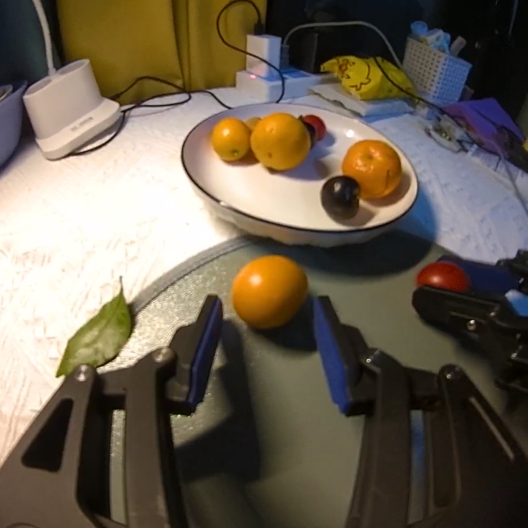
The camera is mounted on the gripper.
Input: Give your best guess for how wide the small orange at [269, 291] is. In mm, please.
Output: about 34 millimetres
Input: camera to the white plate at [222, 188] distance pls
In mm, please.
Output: about 185 millimetres
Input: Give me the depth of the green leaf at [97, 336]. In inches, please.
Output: about 4.5 inches
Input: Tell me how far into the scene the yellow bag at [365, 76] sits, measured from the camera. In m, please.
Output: about 0.294 metres
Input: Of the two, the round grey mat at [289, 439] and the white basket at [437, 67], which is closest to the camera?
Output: the round grey mat
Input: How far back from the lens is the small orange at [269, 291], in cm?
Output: about 10.8 centimetres
